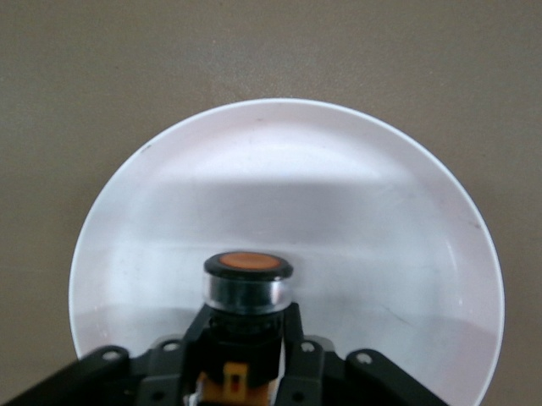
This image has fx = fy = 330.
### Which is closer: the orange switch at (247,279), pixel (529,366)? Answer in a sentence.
Of the orange switch at (247,279) and pixel (529,366), the shallower in depth is the orange switch at (247,279).

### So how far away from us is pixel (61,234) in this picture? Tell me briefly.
Pixel (61,234) has a depth from the camera of 160 mm.

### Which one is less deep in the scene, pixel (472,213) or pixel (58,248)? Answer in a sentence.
Of pixel (58,248) and pixel (472,213), the one nearer the lens is pixel (472,213).

